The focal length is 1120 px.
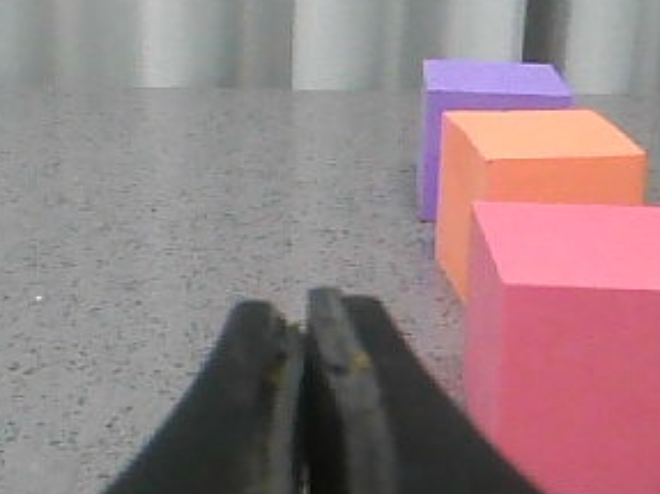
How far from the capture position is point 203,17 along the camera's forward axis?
2.307 feet

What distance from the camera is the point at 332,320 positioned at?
11.0 cm

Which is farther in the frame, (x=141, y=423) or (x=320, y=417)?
(x=141, y=423)

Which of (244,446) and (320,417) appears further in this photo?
(320,417)

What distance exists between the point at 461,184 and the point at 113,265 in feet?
0.452

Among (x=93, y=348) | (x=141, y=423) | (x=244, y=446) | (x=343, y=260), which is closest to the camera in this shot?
(x=244, y=446)

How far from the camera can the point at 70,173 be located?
0.544m

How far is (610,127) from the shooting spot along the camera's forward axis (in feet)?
1.369

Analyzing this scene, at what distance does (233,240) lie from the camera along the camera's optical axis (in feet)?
1.538

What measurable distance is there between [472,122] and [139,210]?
162 millimetres

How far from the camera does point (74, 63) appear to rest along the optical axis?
2.384ft

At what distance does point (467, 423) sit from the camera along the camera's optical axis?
0.090m

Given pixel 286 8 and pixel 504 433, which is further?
pixel 286 8

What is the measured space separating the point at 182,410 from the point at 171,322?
1.002ft

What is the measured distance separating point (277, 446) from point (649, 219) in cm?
26.2

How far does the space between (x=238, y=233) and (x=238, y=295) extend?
6.3 cm

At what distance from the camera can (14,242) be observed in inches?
18.06

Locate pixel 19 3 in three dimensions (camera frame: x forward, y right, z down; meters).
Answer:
(0.702, -0.198, -0.154)

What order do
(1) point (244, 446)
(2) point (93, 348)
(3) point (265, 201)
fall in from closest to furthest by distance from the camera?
(1) point (244, 446) → (2) point (93, 348) → (3) point (265, 201)

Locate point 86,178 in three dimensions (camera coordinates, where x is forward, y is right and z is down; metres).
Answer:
(0.537, -0.117, -0.033)

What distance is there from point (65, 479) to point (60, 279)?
13.2cm

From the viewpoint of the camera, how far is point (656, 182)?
55.4cm

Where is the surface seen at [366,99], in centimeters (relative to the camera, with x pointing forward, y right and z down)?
(68.8, 2.3, -9.0)
